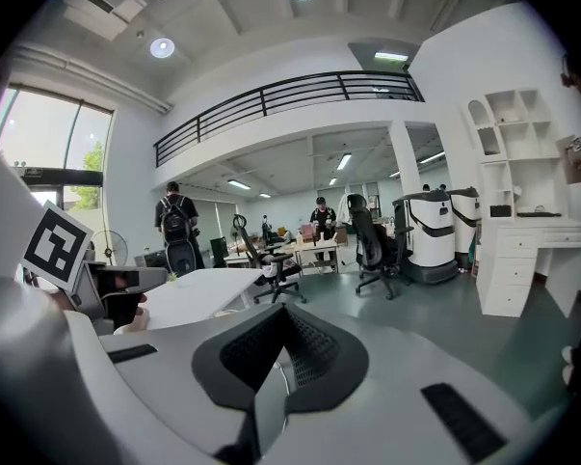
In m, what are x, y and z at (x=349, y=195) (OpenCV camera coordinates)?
(0.607, -0.381, 1.420)

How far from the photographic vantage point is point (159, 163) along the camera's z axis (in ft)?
8.858

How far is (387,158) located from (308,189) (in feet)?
9.833

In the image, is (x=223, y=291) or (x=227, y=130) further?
(x=227, y=130)

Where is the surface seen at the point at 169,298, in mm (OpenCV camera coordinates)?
(-564, 310, 522)

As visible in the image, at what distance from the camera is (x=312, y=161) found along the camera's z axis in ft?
12.101

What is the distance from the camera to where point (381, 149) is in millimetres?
3197

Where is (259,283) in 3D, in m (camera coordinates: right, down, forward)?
(-0.346, 0.573, 1.573)

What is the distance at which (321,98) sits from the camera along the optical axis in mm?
2018

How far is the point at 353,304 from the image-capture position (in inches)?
54.59

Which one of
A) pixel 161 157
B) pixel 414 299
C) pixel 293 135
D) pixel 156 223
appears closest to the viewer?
pixel 414 299

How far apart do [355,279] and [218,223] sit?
5.138m

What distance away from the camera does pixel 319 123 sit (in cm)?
195.1

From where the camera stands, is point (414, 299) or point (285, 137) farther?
point (285, 137)

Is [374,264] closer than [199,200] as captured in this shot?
Yes

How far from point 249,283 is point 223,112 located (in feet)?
11.031

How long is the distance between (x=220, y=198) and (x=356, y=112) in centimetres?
527.8

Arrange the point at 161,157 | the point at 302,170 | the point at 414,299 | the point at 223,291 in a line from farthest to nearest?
1. the point at 302,170
2. the point at 161,157
3. the point at 414,299
4. the point at 223,291

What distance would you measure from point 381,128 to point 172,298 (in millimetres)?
3934

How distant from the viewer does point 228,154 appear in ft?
7.608

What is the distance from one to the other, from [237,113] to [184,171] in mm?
1568

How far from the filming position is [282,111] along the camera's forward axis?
1986 millimetres

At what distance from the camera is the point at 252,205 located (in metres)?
5.768
